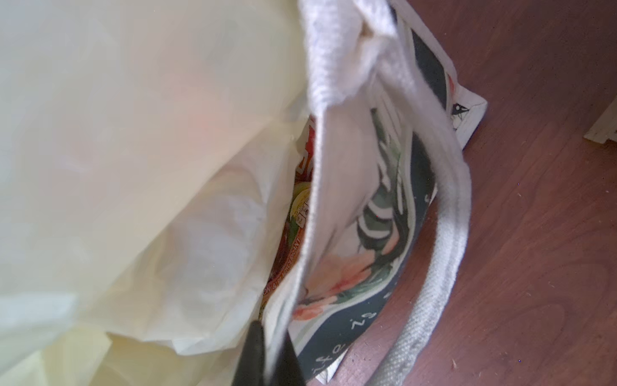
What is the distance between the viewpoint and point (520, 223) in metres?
0.27

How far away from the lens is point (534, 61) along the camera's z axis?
278 mm

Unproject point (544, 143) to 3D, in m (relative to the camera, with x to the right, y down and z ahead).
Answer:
(0.191, -0.039, 0.266)

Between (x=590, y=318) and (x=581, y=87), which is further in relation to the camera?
(x=581, y=87)

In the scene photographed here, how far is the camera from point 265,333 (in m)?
0.08

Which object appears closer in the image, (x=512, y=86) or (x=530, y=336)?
(x=530, y=336)

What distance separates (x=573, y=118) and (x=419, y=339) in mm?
248

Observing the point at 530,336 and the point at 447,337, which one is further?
the point at 447,337

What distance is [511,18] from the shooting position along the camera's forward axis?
293 mm

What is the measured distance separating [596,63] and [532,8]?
7.0 cm

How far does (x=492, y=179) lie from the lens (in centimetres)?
27.9

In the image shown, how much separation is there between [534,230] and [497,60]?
0.15 meters

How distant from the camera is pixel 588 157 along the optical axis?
0.25 meters

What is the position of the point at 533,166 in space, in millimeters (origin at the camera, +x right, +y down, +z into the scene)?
(183, -22, 268)

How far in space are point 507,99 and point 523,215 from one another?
0.321 feet

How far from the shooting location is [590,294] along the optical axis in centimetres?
24.3

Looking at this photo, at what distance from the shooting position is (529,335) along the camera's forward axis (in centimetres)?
25.3
